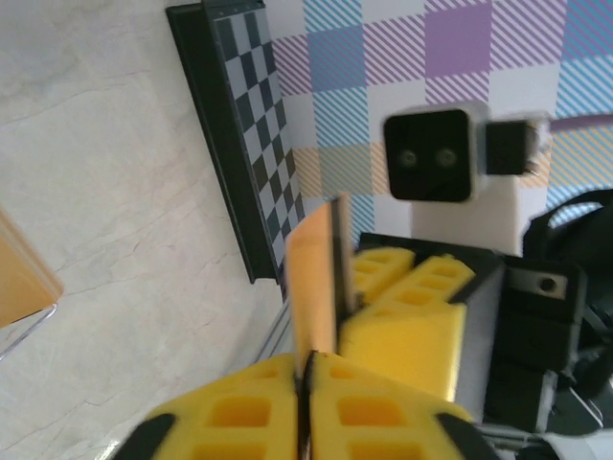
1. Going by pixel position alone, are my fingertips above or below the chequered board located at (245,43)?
below
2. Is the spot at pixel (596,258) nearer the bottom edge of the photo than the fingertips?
no
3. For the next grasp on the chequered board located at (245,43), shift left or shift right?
left
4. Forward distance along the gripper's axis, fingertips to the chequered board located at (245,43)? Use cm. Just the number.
43.4
